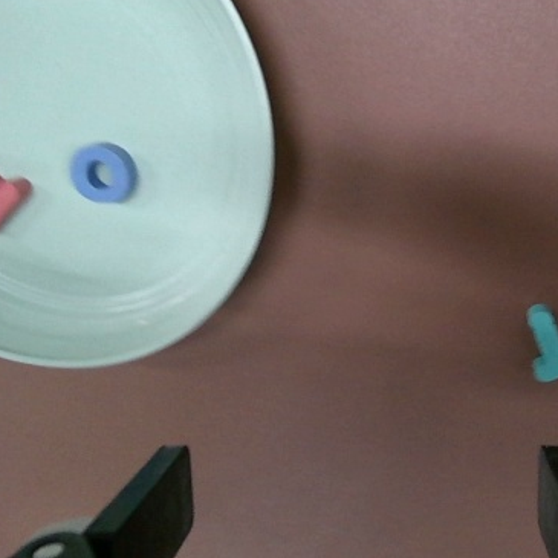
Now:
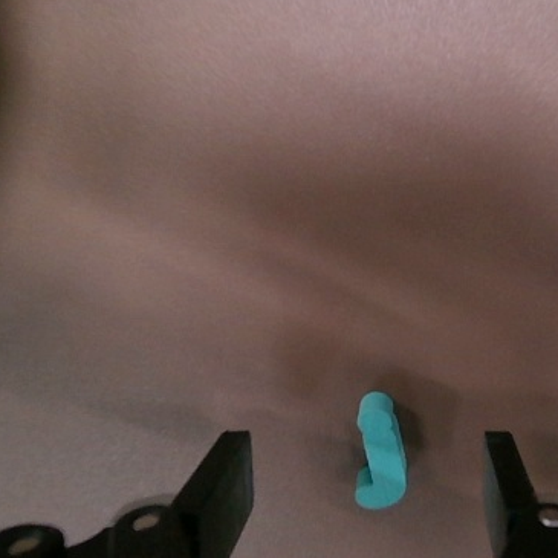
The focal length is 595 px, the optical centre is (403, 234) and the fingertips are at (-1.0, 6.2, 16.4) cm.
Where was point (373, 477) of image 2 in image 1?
[544, 360]
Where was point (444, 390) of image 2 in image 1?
out of view
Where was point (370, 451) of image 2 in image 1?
[539, 342]
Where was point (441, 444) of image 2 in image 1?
out of view
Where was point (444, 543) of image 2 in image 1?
out of view
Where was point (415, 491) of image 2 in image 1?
out of view
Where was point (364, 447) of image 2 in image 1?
[535, 340]
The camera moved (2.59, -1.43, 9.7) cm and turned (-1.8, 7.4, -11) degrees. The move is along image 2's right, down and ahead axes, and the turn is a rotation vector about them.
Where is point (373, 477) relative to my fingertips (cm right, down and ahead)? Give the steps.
Match in image 1: (544, 360)
Lens distortion: small
Corrected for the turn = (544, 360) rotated by (1.8, -7.4, 11) degrees = (441, 355)
Shift in y = 355 - 477 = -122 px
Pixels from centre = 355 - 234 = 121 px
Depth = (focal length · move down - pixels from centre · move ahead) / shift = (595 · (-1.43) - 121 · 9.7) / (-122) = (-850.85 - 1173.7) / (-122) = -2024.55 / (-122) = 16.6 cm
Right of the camera = (x - centre x) · depth / focal length = (373 - 403) · 16.6 / 595 = -0.8 cm
Down from the camera = (y - centre y) · depth / focal length = (477 - 234) · 16.6 / 595 = 6.8 cm
Offset = (right, down, depth) - fingertips = (-0.8, 6.8, 16.6) - (-1.0, 6.2, 16.4) = (0.2, 0.6, 0.2) cm
Between the fingers? yes
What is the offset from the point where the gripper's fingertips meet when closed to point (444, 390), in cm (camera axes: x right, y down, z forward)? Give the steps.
Match in image 1: out of view, so can't triangulate
Depth by eye ≈ 16.5 cm
Right of the camera = (x - centre x) · depth / focal length = (444 - 403) · 16.5 / 595 = 1.1 cm
Down from the camera = (y - centre y) · depth / focal length = (390 - 234) · 16.5 / 595 = 4.3 cm
Offset = (right, down, depth) - fingertips = (1.1, 4.3, 16.5) - (-1.0, 6.2, 16.4) = (2.1, -1.9, 0.1) cm
Between the fingers? no
